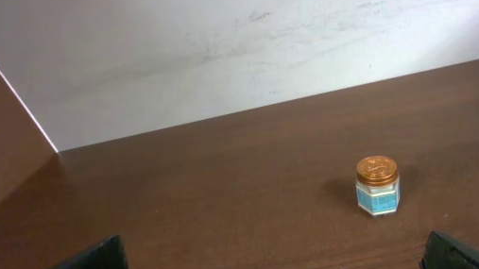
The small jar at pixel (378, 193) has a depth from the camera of 30.0 cm.
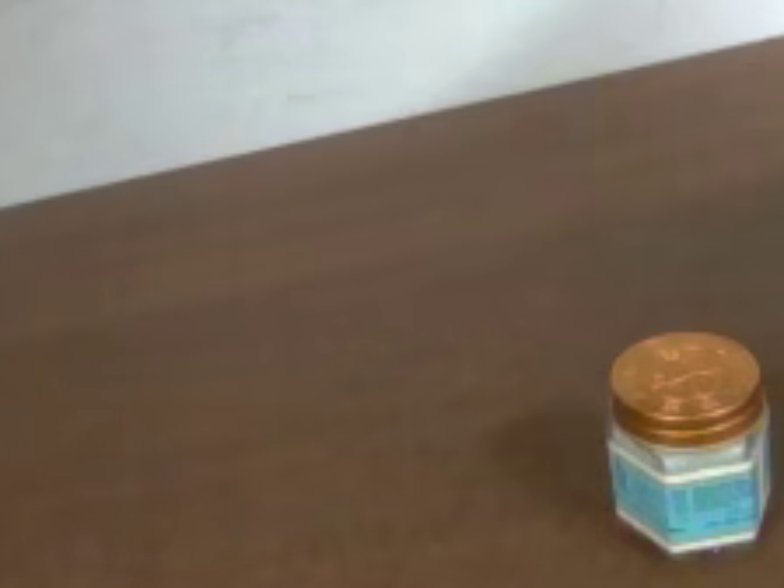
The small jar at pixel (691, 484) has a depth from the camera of 30.3 cm.
